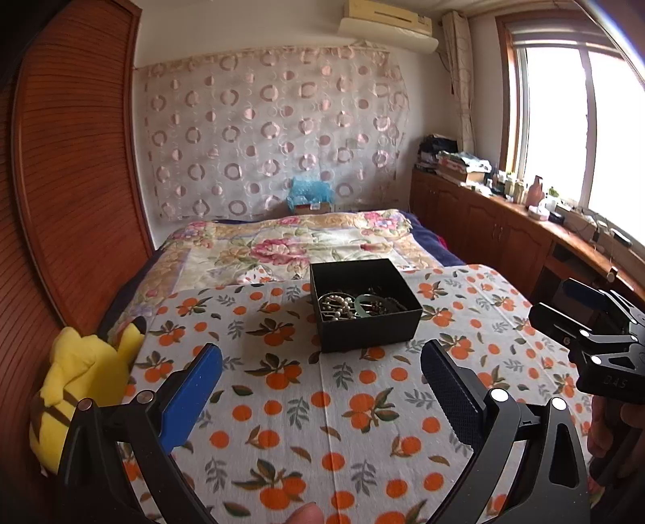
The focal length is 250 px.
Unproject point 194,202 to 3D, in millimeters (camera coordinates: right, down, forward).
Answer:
(-1108, -621, 1881)

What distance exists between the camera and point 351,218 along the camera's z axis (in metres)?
1.44

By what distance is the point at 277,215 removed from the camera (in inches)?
82.95

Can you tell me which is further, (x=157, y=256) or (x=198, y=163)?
(x=198, y=163)

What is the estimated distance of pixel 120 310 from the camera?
0.65 meters

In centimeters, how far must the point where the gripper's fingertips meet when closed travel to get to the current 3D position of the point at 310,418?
15.0

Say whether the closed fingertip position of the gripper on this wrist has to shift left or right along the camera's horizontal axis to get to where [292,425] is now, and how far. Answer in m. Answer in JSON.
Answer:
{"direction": "left", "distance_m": 0.030}

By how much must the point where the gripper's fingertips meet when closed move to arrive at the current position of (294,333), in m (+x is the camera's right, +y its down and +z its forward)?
(-0.038, 0.046, 0.200)

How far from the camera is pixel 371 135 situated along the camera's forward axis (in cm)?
185.5

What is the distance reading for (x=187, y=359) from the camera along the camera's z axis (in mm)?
281

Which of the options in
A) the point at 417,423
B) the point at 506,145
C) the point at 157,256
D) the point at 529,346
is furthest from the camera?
the point at 506,145

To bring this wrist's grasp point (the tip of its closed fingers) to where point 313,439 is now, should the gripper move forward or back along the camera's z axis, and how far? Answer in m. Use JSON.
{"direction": "forward", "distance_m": 0.075}

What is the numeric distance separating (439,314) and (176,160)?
2155mm

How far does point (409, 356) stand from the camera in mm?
293

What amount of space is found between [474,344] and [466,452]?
0.17 m

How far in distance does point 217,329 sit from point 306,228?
1.07 meters

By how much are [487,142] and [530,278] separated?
1.24 m

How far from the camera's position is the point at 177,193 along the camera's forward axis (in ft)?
5.91

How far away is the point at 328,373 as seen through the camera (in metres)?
0.28

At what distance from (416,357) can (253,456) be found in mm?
226

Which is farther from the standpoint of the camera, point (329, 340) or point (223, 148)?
point (223, 148)

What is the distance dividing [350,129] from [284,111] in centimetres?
56.5

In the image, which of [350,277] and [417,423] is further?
[350,277]

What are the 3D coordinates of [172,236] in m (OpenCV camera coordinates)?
(-0.851, -0.213, 1.215)

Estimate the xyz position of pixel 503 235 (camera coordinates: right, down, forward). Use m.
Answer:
(1.110, -0.239, 1.208)

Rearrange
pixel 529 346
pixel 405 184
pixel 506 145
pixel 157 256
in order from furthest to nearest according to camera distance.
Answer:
pixel 405 184, pixel 506 145, pixel 157 256, pixel 529 346

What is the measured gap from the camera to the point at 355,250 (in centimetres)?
114.1
